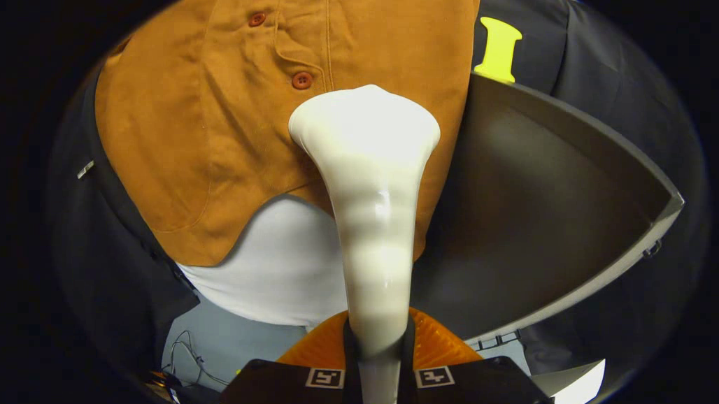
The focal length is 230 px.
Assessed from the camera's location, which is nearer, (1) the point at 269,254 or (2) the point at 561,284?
(2) the point at 561,284

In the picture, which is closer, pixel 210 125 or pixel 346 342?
pixel 346 342

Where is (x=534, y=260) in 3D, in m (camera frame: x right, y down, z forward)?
(0.088, 0.033, 0.087)

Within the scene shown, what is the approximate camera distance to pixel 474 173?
0.153 m

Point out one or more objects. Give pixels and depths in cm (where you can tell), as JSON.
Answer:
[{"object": "brown shirt", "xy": [222, 95], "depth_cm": 13.7}, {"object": "white garment steamer", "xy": [372, 186]}]

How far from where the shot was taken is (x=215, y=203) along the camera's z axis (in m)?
0.188

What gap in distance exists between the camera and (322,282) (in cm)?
25.9

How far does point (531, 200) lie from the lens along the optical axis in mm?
93

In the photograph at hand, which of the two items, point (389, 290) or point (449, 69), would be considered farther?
point (449, 69)

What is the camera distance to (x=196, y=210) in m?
0.186

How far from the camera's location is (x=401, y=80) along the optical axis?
0.462 ft

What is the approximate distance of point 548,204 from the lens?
80 millimetres

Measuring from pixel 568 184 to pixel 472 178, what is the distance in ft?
0.295

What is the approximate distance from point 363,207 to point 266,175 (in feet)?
0.347

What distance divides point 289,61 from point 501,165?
0.164m

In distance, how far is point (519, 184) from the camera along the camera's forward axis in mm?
103

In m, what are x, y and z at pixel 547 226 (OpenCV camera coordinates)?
(0.088, 0.012, 0.080)

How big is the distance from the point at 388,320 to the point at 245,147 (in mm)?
172
